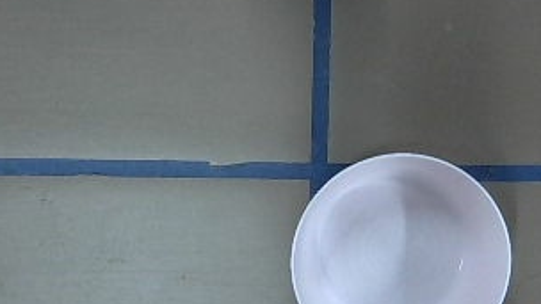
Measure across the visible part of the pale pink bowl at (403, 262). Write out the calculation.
True size ≈ 12.1 cm
Edges: (290, 262), (511, 262)
Apparent size = 511 − 290 = 221 px
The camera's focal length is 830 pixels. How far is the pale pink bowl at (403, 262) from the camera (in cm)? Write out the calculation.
Depth = focal length × true size ÷ apparent size = 830 × 12.1 ÷ 221 = 45.4 cm
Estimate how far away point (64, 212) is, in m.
0.48
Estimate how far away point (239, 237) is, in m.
0.49
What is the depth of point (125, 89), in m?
0.47
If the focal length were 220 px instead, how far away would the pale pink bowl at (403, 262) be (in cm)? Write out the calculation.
Depth = focal length × true size ÷ apparent size = 220 × 12.1 ÷ 221 = 12.0 cm
